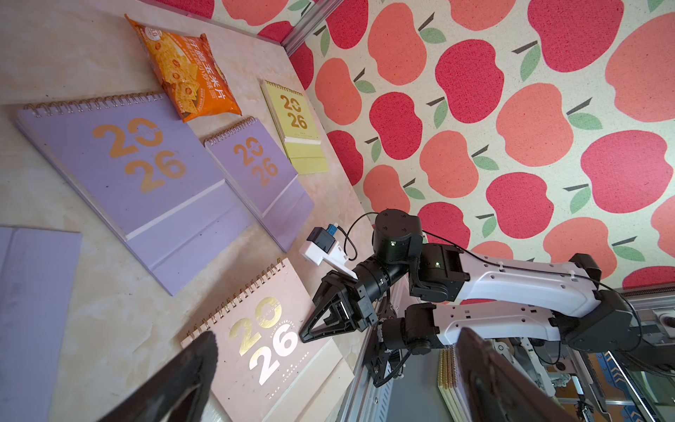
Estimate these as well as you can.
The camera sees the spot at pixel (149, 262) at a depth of 26.3 cm.
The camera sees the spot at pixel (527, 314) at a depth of 41.9 cm.
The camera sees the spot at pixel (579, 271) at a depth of 35.5 cm.
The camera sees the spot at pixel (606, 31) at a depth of 47.8 cm.
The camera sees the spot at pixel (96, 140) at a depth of 26.1 cm.
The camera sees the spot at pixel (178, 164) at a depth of 32.4 cm.
